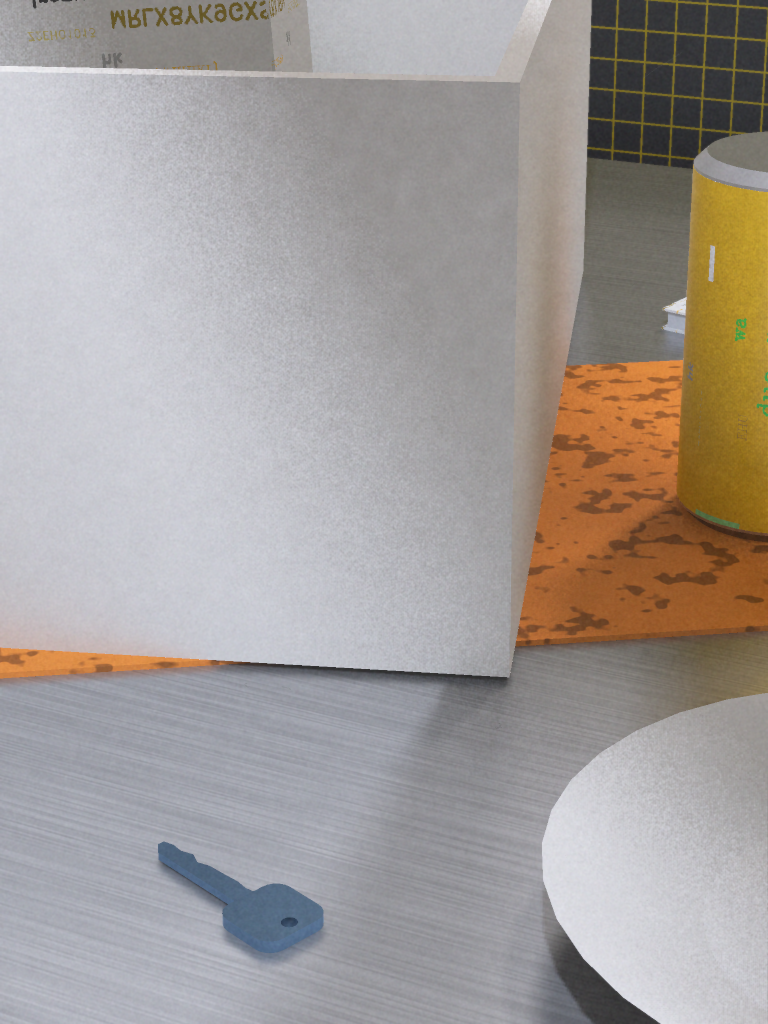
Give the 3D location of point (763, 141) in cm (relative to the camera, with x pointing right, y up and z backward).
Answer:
(12.2, 11.9, -67.2)

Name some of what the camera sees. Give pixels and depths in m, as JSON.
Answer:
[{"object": "key", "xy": [248, 910], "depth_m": 0.489}]

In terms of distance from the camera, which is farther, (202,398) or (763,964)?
(202,398)

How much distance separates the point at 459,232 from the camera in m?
0.547

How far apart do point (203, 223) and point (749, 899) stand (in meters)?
0.224

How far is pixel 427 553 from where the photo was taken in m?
0.585

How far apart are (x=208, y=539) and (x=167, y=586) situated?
20mm

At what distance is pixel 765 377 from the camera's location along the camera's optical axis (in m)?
0.656

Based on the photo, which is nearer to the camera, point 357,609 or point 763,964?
point 763,964

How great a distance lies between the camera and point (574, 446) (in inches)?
29.93

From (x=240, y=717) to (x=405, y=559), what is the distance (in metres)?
0.064

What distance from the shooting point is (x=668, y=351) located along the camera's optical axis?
86.1 cm

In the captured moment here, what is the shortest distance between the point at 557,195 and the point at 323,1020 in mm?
353

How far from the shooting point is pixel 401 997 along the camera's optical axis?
463mm

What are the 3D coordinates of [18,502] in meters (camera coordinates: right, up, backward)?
(-0.104, 0.003, -0.597)

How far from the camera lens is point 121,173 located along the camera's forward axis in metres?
0.554

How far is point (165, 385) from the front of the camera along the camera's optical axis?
22.68 inches
